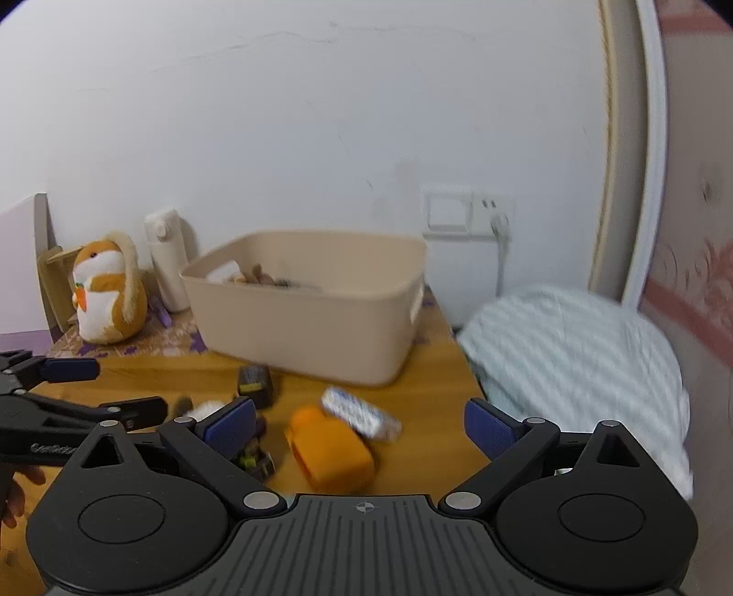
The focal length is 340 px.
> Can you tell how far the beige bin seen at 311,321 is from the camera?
333 millimetres
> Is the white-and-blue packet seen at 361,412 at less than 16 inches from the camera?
Yes
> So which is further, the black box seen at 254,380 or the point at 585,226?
The point at 585,226
